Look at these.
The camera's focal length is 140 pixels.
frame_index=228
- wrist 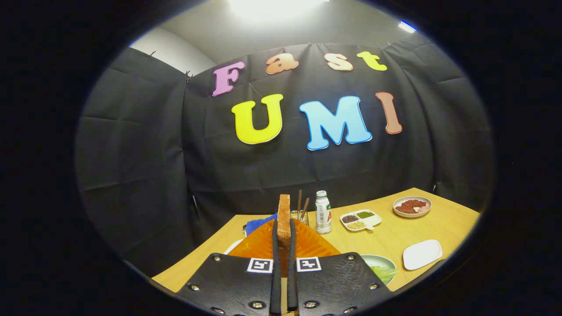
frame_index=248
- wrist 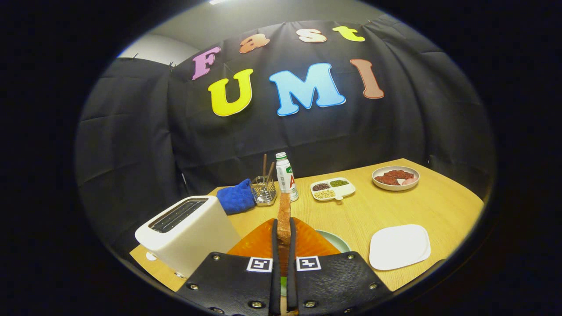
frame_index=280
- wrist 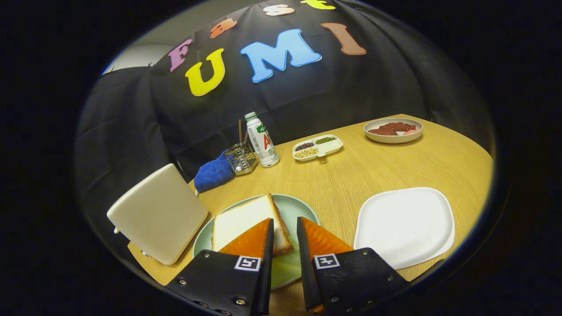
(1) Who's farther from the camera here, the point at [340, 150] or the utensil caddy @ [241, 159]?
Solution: The utensil caddy @ [241, 159].
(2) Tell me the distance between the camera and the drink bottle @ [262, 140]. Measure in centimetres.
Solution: 44.0 cm.
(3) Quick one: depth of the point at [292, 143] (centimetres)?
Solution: 63.9 cm.
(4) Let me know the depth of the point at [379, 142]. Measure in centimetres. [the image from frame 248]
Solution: 66.0 cm.
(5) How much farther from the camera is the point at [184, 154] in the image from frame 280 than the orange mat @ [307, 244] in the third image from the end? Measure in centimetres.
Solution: 74.7 cm.
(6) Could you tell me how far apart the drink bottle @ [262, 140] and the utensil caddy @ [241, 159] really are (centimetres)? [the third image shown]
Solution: 11.3 cm.
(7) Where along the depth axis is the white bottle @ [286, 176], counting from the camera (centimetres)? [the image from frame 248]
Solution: 49.9 cm.
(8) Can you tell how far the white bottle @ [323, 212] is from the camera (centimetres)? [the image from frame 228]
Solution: 48.1 cm.
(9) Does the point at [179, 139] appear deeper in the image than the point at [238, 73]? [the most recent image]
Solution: Yes.
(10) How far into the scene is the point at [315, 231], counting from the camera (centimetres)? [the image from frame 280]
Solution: 11.0 cm.
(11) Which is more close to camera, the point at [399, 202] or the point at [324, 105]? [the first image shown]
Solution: The point at [399, 202].
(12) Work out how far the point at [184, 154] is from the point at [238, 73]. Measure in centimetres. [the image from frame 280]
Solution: 71.3 cm.
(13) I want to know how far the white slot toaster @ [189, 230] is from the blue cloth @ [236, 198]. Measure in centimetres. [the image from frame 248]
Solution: 33.0 cm.
